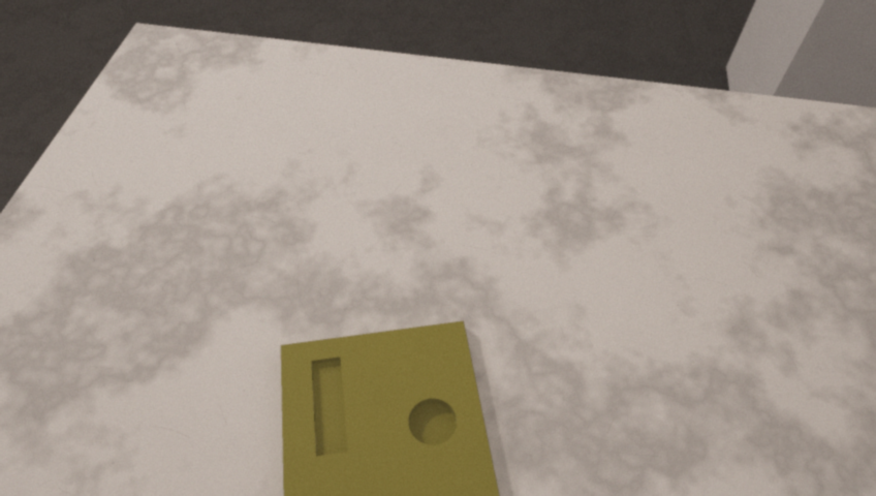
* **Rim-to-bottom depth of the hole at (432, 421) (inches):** 0.3
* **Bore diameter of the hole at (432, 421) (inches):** 1.1
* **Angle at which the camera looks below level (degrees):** 54
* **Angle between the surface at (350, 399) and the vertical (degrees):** 90
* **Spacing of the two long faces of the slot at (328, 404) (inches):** 0.7
